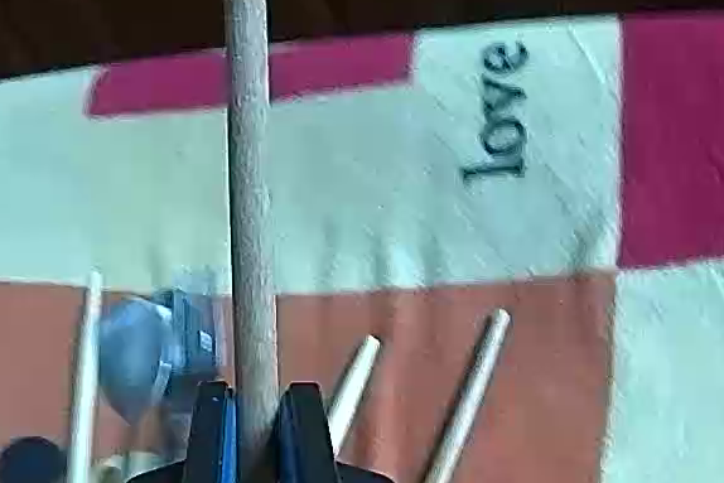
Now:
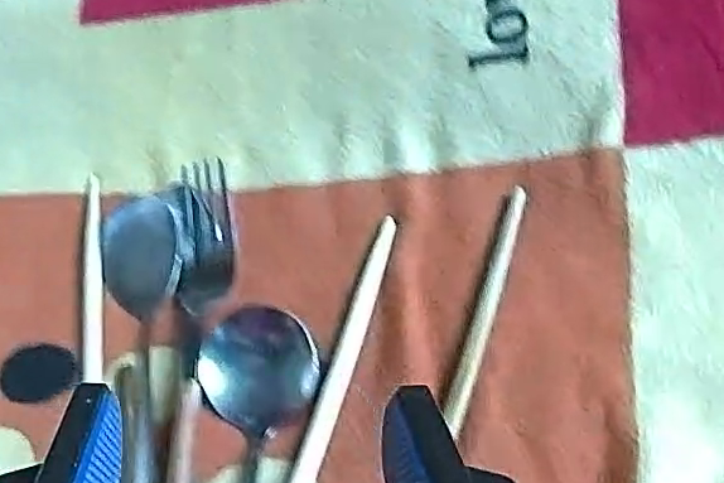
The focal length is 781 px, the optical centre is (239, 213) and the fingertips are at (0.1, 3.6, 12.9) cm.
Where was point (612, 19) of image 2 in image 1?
[613, 130]
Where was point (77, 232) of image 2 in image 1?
[76, 327]
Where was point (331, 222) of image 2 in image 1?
[315, 335]
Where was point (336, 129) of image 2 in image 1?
[327, 239]
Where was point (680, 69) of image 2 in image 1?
[682, 184]
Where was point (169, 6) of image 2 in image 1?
[171, 104]
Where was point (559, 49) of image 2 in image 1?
[556, 163]
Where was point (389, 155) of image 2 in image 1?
[378, 269]
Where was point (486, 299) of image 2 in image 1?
[456, 426]
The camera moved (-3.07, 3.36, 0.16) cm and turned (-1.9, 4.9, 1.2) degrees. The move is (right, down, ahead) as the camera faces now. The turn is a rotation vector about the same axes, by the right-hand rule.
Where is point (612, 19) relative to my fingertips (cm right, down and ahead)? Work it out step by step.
In image 1: (613, 130)
Lens distortion: too large to triangulate
Depth by eye ≈ 27.4 cm
Right of the camera ≈ 14.6 cm
Down from the camera ≈ -7.6 cm
From the fingertips = (right, down, depth) − fingertips = (14.6, -7.6, 27.4) − (0.1, 3.6, 12.9) = (14.5, -11.2, 14.5) cm
Is that point where the fingertips would close? no
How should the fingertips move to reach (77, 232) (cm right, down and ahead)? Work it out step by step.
In image 1: (76, 327)
Lens distortion: small
Without the rotation = (76, 327) rotated by (1.9, -4.9, -1.2) degrees = (8, 307)
Disparity in y = 307 − 232 = 75 px
Pixels from centre = 307 − 213 = 94 px
Depth = (focal length × move down − pixels from centre × move ahead) / disparity = (781 × 3.36 − 94 × 0.16) / 75 = (2624.16 − 15.04) / 75 = 2609.12 / 75 = 34.8 cm
Right of the camera = (x − centre x) × depth / focal length = (77 − 239) × 34.8 / 781 = -7.2 cm
Down from the camera = (y − centre y) × depth / focal length = (232 − 213) × 34.8 / 781 = 0.8 cm
From the fingertips = (right, down, depth) − fingertips = (-7.2, 0.8, 34.8) − (0.1, 3.6, 12.9) = (-7.3, -2.8, 21.9) cm
Is that point where the fingertips would close? no
